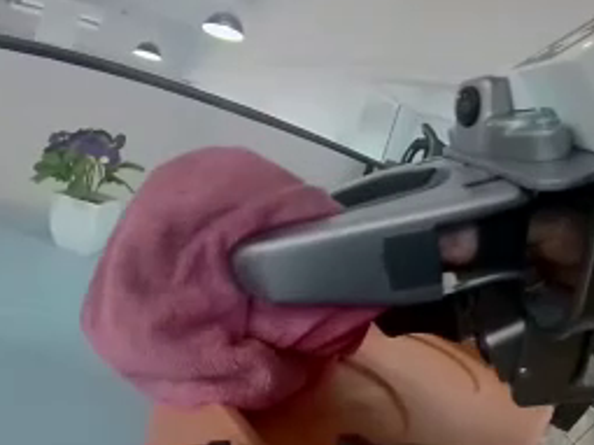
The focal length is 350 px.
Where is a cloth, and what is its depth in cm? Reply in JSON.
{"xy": [168, 315], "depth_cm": 12.4}
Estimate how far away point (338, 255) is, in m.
0.113
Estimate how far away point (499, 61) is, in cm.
258.5
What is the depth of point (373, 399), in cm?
17.2
